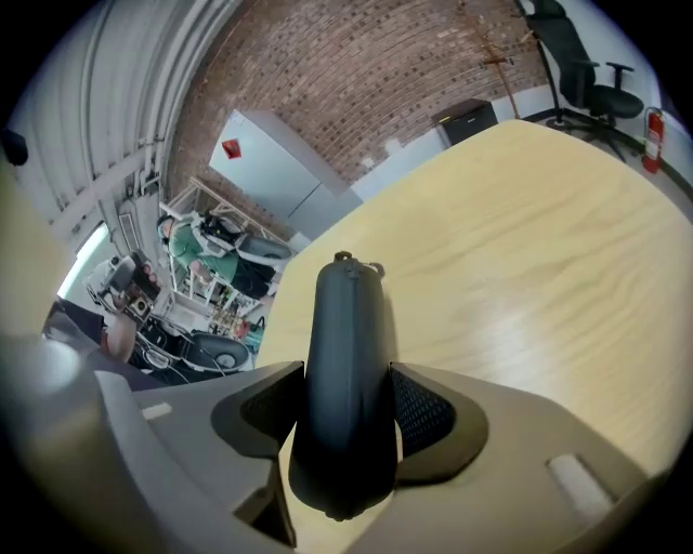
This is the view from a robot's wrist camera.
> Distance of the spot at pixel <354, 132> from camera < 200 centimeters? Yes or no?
yes
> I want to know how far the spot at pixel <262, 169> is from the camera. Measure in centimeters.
about 101.4 centimeters
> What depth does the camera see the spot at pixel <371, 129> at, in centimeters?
about 117.5 centimeters
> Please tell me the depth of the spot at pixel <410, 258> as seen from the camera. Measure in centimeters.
about 16.4 centimeters
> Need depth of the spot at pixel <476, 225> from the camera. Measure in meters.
about 0.126 meters
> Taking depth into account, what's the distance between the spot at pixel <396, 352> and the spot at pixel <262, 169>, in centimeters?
about 143.3 centimeters
